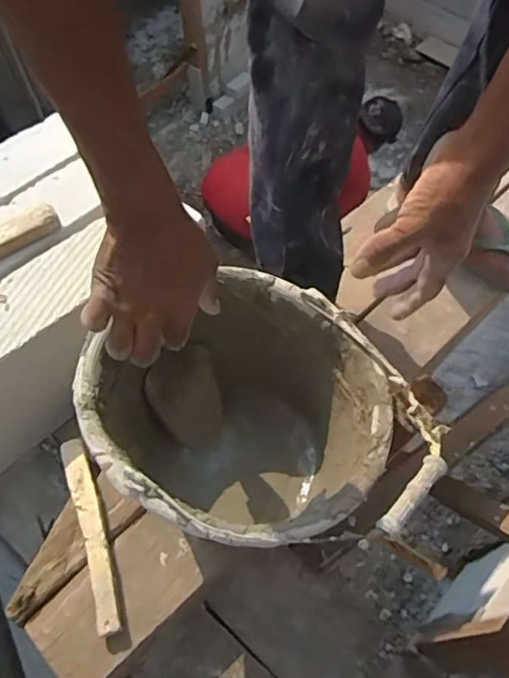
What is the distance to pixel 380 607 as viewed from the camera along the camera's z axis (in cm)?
250.3

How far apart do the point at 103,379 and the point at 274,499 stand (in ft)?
0.826

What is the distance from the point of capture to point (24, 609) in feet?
2.055

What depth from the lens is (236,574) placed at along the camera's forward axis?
0.717m

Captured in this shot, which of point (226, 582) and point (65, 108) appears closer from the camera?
point (65, 108)

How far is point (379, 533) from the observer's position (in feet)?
1.432

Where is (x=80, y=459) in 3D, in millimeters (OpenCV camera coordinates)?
(-214, 148, 697)

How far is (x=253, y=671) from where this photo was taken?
2.162 feet

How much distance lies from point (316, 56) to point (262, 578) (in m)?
0.598

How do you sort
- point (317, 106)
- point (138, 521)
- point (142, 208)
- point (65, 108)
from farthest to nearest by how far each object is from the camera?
point (138, 521), point (317, 106), point (142, 208), point (65, 108)

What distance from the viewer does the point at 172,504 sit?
468mm

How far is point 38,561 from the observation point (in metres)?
0.651

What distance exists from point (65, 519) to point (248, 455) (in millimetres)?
232

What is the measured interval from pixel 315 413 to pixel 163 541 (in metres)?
0.236

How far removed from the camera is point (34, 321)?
2.225ft

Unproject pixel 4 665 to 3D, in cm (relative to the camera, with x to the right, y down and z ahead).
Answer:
(-54.4, 71.3, 123.4)

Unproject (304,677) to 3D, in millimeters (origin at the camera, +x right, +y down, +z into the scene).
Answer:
(58, 393, 650)

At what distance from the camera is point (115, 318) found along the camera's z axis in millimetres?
491

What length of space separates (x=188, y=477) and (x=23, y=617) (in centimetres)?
23.2

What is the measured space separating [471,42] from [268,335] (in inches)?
15.92

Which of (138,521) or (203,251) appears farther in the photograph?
(138,521)

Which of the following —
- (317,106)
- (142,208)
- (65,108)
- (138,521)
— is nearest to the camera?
(65,108)

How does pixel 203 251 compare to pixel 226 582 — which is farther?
pixel 226 582
